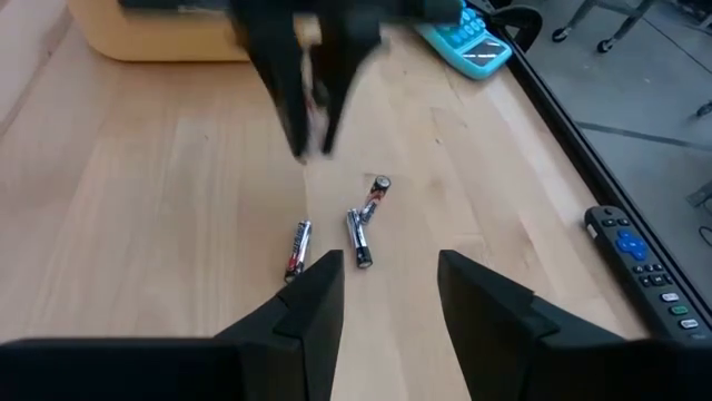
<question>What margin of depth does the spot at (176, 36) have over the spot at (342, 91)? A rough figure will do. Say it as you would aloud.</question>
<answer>seventy millimetres</answer>
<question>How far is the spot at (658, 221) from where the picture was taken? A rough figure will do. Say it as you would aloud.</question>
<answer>one thousand eight hundred seventy-three millimetres</answer>
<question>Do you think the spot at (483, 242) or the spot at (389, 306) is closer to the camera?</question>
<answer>the spot at (389, 306)</answer>
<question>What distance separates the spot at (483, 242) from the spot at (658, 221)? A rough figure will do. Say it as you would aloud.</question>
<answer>two thousand one hundred sixty-eight millimetres</answer>
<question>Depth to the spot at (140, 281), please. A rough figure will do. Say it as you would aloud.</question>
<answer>one hundred ninety-two millimetres</answer>
